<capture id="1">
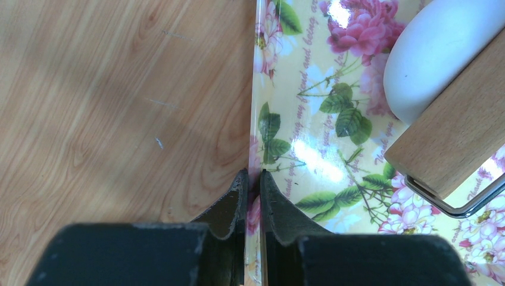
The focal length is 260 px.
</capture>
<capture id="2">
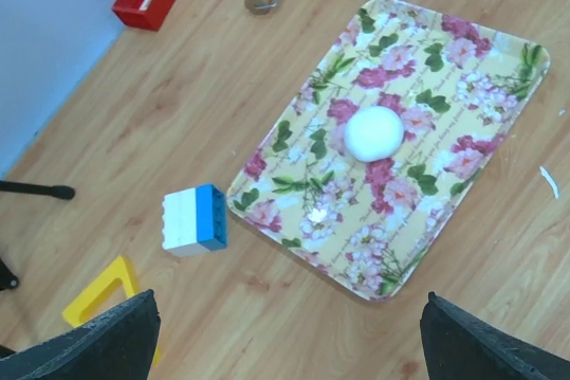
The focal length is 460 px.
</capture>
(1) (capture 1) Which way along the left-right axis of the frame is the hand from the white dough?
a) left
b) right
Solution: a
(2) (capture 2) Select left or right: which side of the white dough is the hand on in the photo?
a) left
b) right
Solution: a
